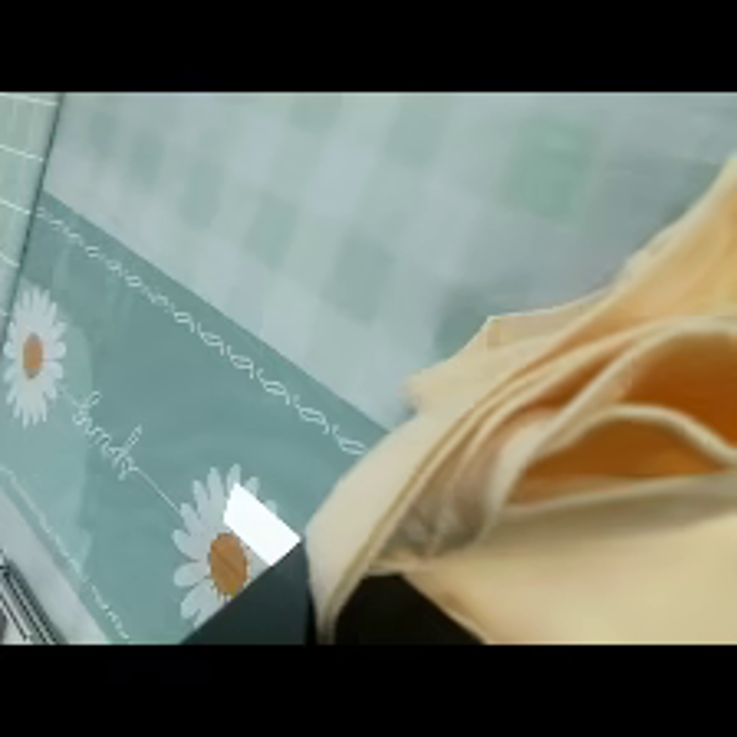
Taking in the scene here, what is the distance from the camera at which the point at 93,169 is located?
0.601 meters

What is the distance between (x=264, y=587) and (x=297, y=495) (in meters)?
0.271

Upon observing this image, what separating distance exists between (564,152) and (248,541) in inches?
10.95

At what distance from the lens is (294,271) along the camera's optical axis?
431 millimetres

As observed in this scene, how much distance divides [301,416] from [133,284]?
0.208m

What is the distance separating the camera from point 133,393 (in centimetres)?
55.8

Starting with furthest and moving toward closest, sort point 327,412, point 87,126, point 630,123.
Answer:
point 87,126 → point 327,412 → point 630,123

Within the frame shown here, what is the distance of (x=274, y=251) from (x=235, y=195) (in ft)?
0.183

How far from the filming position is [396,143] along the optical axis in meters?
0.378

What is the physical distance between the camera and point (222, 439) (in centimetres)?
48.0

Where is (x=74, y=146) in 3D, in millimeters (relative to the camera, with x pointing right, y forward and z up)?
(-204, 627, 218)

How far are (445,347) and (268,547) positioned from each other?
0.560ft

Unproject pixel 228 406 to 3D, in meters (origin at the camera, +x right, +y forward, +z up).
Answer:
(-0.058, 0.475, 0.002)

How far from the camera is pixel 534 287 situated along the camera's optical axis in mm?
320

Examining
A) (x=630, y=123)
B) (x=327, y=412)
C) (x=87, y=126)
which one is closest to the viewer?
(x=630, y=123)

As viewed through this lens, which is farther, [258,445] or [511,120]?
[258,445]

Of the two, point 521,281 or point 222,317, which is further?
point 222,317

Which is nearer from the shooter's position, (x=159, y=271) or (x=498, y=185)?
(x=498, y=185)

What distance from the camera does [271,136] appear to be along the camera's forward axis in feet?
1.464

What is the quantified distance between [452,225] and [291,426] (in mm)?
148

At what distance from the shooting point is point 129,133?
1.846 ft

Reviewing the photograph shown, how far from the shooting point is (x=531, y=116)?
1.062 ft

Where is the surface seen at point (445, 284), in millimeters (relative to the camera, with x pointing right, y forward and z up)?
(59, 354, 59)
